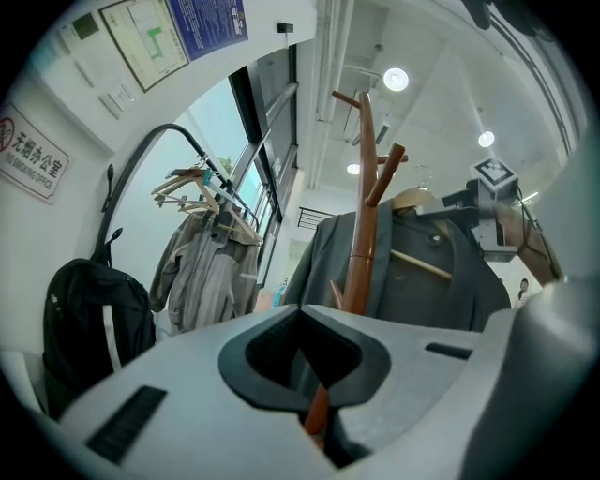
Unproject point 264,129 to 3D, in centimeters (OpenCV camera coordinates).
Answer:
(-40.4, -127.3, 141.9)

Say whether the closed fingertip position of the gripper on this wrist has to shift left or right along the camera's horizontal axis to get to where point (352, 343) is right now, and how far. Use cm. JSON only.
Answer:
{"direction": "right", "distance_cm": 1.8}

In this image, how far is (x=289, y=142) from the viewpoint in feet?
10.707

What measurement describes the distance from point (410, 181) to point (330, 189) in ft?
10.205

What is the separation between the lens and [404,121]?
100.75 inches

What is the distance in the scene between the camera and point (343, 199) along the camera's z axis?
5459 mm

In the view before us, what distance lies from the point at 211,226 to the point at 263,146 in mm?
1429

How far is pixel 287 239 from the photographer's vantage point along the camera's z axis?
13.182 ft

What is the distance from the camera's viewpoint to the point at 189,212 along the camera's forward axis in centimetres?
67.2

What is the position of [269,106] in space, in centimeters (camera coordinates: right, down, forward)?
(-41.9, -186.6, 157.0)

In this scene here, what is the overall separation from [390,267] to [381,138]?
4.173 meters

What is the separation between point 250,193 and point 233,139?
0.734 m

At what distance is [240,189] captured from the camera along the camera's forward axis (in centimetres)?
148.0

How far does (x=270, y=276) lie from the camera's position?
146.88 inches

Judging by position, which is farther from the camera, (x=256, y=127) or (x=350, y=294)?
(x=256, y=127)

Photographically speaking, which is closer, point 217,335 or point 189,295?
point 217,335

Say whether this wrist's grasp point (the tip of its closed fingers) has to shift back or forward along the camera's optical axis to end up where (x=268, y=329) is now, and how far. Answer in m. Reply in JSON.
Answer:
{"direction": "back", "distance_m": 0.039}

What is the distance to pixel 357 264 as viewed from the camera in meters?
0.181

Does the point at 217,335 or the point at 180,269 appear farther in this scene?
the point at 180,269

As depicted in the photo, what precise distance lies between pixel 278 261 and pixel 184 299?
327.3 centimetres

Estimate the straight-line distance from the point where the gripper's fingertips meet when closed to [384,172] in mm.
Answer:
182

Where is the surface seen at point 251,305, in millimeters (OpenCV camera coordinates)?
(-268, 386, 739)

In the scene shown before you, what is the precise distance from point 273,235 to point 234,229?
9.695ft

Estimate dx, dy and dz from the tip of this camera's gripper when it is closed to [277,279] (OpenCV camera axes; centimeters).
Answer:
(-59.2, 112.7, 370.3)

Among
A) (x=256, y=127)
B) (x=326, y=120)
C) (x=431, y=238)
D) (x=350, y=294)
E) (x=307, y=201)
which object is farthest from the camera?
(x=307, y=201)

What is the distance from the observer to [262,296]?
8.903 ft

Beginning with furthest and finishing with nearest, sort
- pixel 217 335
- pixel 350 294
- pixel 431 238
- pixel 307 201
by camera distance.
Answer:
pixel 307 201
pixel 431 238
pixel 350 294
pixel 217 335
